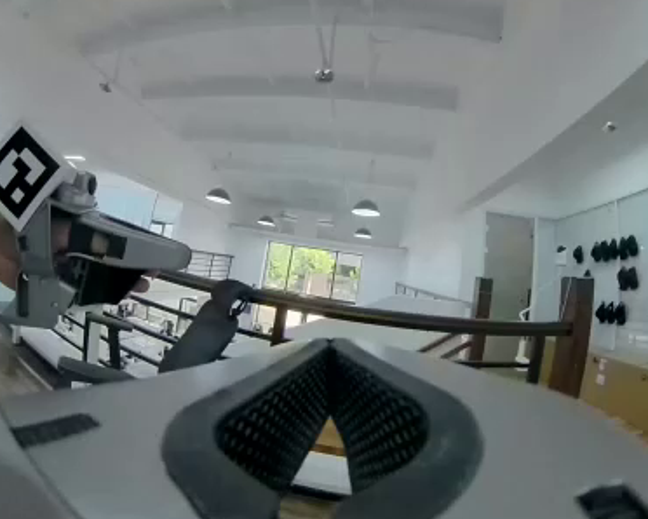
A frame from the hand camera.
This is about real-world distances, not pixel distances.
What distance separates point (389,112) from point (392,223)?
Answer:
3.3 metres
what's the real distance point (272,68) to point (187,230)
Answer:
4.4 metres
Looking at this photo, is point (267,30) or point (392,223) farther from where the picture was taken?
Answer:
point (392,223)
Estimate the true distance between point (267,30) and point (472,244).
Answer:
3.8 metres
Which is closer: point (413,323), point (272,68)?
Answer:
point (413,323)
